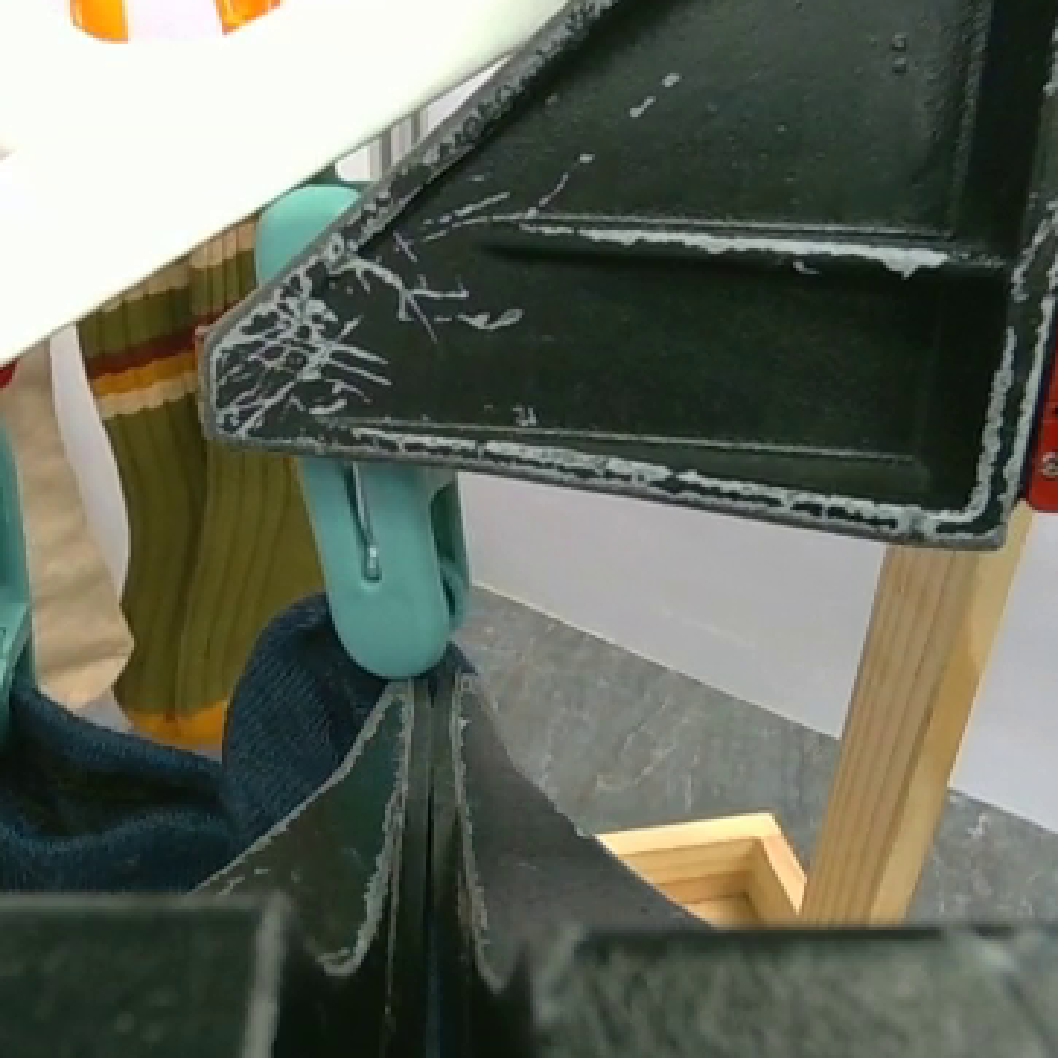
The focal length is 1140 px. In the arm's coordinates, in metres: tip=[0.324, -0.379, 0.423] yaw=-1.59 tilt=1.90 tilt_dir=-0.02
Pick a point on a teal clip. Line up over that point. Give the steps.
Teal clip: at (394, 581)
Where the gripper would land: (435, 703)
Error right in the image: about -0.004 m
Error up in the image: about -0.001 m
Image right, in the arm's axes = (cos(yaw), sin(yaw)) = (cos(-1.59), sin(-1.59)) = (-0.019, -1.000)
Image up, in the arm's axes = (-sin(yaw), cos(yaw)) = (1.000, -0.019)
Move = error right * image right + error up * image up = -0.004 * (-0.019, -1.000) + (-0.001) * (1.000, -0.019) = (-0.001, 0.004) m
New position = tip + move = (0.324, -0.379) + (-0.001, 0.004) = (0.323, -0.375) m
Length of the move = sqrt((-0.001)^2 + 0.004^2) = 0.004 m
Lined up before the move (within 0.02 m)? 0.004 < 0.02, so yes
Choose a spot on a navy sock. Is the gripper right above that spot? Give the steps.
Navy sock: at (83, 785)
Where the gripper would land: (435, 703)
Error right in the image: about -0.051 m
Error up in the image: about 0.003 m
Image right, in the arm's axes = (cos(yaw), sin(yaw)) = (cos(-1.59), sin(-1.59)) = (-0.019, -1.000)
Image up, in the arm's axes = (-sin(yaw), cos(yaw)) = (1.000, -0.019)
Move = error right * image right + error up * image up = -0.051 * (-0.019, -1.000) + 0.003 * (1.000, -0.019) = (0.004, 0.051) m
New position = tip + move = (0.324, -0.379) + (0.004, 0.051) = (0.328, -0.328) m
Length of the move = sqrt(0.004^2 + 0.051^2) = 0.051 m
Lined up (within 0.02 m)? 0.051 >= 0.02, so no
